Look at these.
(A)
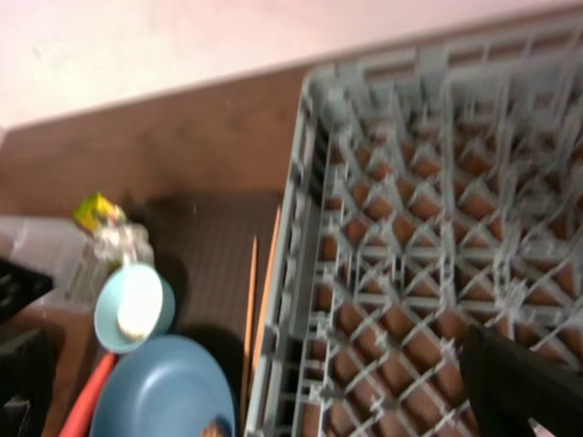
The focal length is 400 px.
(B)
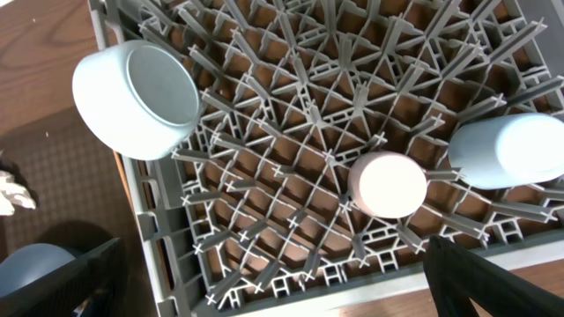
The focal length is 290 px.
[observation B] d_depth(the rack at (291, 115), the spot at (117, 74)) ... 0.141 metres
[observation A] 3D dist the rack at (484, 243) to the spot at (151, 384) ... 0.436 metres
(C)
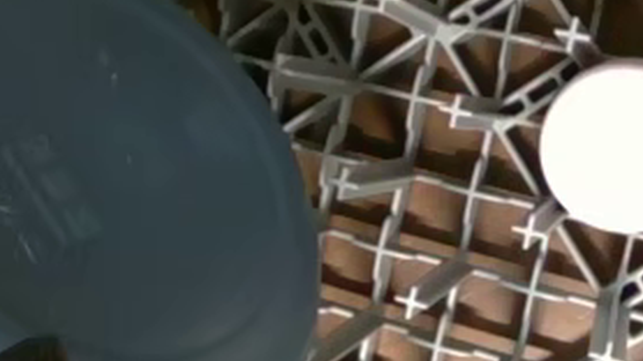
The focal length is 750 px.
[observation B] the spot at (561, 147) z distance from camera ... 0.228 metres
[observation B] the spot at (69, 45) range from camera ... 0.471 metres
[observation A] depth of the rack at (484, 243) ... 0.424 metres
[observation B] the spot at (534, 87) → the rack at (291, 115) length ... 0.252 metres
